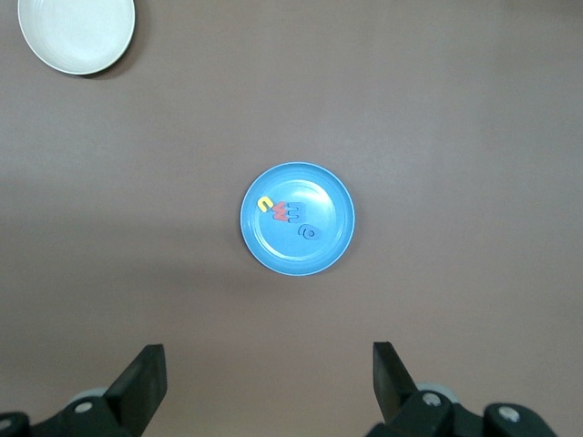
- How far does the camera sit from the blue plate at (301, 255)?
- Close to 24.8 inches.
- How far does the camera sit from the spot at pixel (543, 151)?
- Close to 23.8 inches.
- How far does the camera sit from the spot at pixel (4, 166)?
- Close to 25.1 inches.
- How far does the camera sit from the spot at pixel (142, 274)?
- Close to 25.5 inches.
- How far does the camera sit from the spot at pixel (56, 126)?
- Close to 24.7 inches.
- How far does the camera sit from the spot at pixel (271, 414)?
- Close to 26.0 inches.
